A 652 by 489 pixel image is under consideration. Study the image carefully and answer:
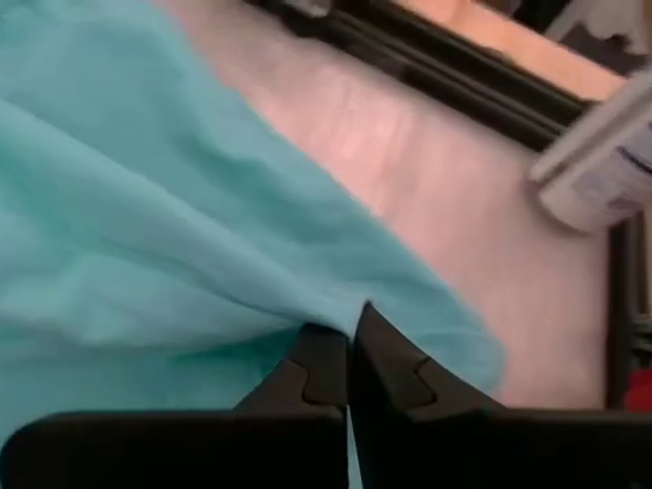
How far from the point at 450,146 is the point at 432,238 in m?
0.100

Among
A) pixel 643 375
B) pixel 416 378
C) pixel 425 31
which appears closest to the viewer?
pixel 416 378

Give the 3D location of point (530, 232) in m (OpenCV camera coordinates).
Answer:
(0.162, -0.009, 0.358)

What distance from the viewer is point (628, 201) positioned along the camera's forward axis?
31.7 centimetres

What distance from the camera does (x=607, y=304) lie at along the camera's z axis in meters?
0.346

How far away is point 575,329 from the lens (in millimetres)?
324

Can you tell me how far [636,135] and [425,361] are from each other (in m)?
0.290

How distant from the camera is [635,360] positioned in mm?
312

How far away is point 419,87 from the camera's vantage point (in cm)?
40.0

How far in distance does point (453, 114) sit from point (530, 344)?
0.687 feet

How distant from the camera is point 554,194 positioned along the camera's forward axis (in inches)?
13.82

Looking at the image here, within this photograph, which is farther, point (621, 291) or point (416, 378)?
point (621, 291)

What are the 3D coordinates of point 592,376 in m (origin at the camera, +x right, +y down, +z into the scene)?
(0.183, 0.091, 0.309)

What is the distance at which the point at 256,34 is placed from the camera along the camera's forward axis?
370 millimetres

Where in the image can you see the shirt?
(67, 245)

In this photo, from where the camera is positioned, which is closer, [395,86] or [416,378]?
[416,378]

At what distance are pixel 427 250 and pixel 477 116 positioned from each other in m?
0.160

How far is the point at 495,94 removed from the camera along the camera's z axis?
1.324 ft
